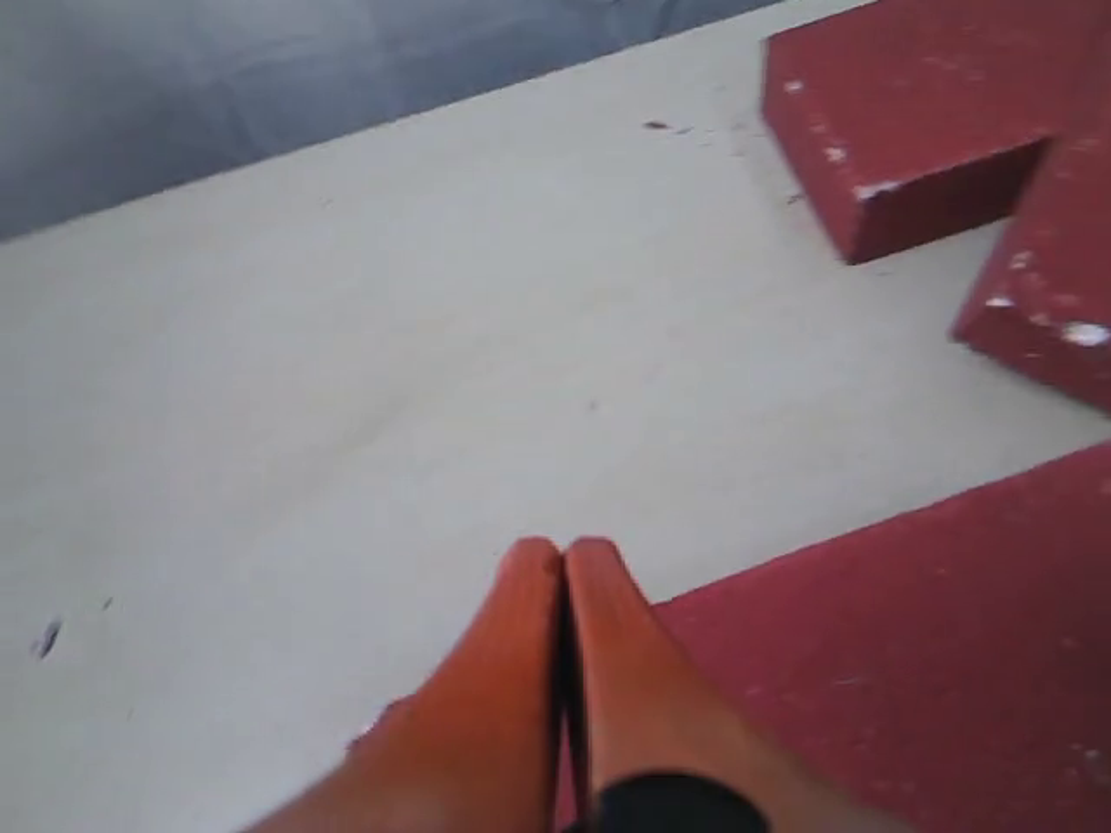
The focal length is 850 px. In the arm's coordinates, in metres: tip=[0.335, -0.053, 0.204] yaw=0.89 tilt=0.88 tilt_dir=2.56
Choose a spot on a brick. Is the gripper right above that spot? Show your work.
Brick: at (915, 111)
Spot straight below the gripper: (632, 769)
Error right in the image ≈ 0.143 m
Error up in the image ≈ 0.267 m
Image right, in the arm's axes = (cos(yaw), sin(yaw)) = (cos(0.89), sin(0.89)) = (0.629, 0.777)
Image up, in the arm's axes = (-sin(yaw), cos(yaw)) = (-0.777, 0.629)
Move = error right · image right + error up · image up = 0.143 · (0.629, 0.777) + 0.267 · (-0.777, 0.629) = (-0.118, 0.279) m
Goal = tip + move = (0.335, -0.053) + (-0.118, 0.279) = (0.217, 0.226) m
Distance to move = √((-0.118)² + 0.279²) = 0.303 m
Lined up (within 0.02 m)? 0.303 ≥ 0.02, so no
